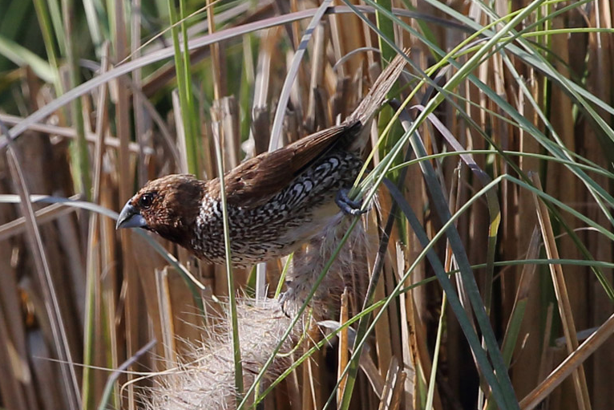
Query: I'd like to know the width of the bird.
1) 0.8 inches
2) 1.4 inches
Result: 2
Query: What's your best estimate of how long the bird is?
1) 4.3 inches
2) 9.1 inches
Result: 1
